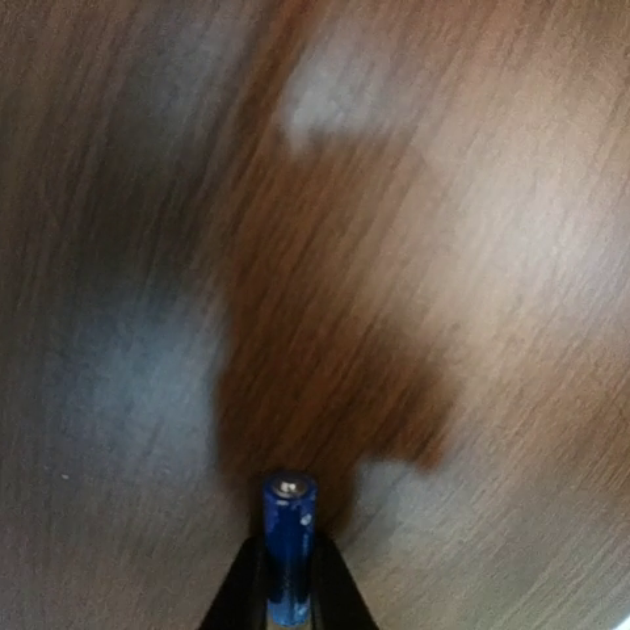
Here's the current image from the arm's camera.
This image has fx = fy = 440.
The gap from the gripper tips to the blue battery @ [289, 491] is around 3 centimetres.
